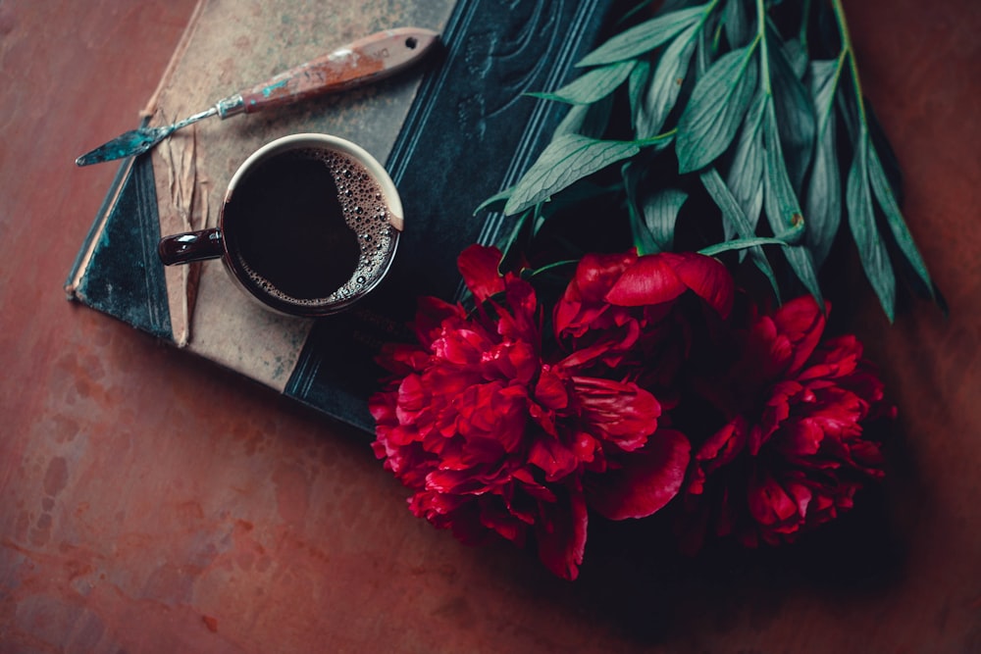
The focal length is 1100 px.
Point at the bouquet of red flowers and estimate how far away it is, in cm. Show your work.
Location: (626, 407)
Edges: (371, 403), (885, 411)
Size in pixels = sqrt((885 - 371)^2 + (411 - 403)^2) = 514 px
Physical size ≈ 22.2 cm
Distance from the camera = focal length * physical size / size in pixels = 1100 * 22.2 / 514 = 47.5 cm
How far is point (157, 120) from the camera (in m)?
0.55
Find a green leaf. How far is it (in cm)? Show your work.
Location: (823, 164)
Edges: (819, 266), (827, 60)
Size in pixels = sqrt((827 - 819)^2 + (266 - 60)^2) = 206 px
Physical size ≈ 10.2 cm
Distance from the camera = focal length * physical size / size in pixels = 1100 * 10.2 / 206 = 54.5 cm
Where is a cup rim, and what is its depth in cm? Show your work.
Location: (322, 144)
Edges: (277, 311), (343, 138)
Size in pixels = sqrt((343 - 277)^2 + (311 - 138)^2) = 185 px
Physical size ≈ 8.6 cm
Distance from the camera = focal length * physical size / size in pixels = 1100 * 8.6 / 185 = 51.1 cm
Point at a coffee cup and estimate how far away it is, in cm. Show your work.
Location: (302, 226)
Edges: (161, 259), (400, 202)
Size in pixels = sqrt((400 - 161)^2 + (259 - 202)^2) = 246 px
Physical size ≈ 11.7 cm
Distance from the camera = focal length * physical size / size in pixels = 1100 * 11.7 / 246 = 52.3 cm
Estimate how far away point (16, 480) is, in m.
0.58
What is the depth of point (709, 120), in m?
0.52
